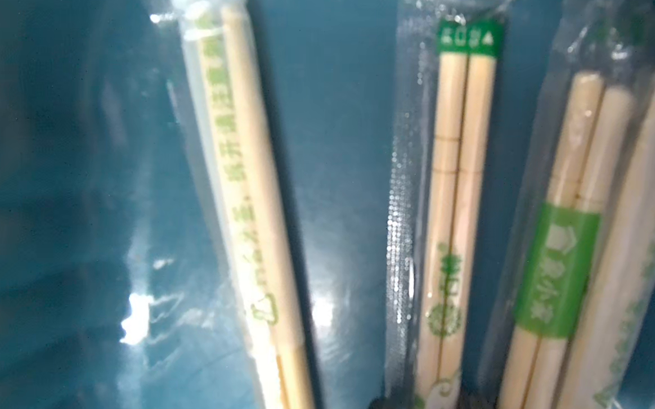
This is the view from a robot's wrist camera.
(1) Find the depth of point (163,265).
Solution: Roughly 9.7 centimetres.
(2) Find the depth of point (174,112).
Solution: Roughly 8.8 centimetres.
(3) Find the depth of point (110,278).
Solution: Roughly 9.5 centimetres.
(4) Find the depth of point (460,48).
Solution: Roughly 7.0 centimetres.
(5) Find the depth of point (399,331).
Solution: Roughly 8.8 centimetres.
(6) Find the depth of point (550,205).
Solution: Roughly 7.5 centimetres.
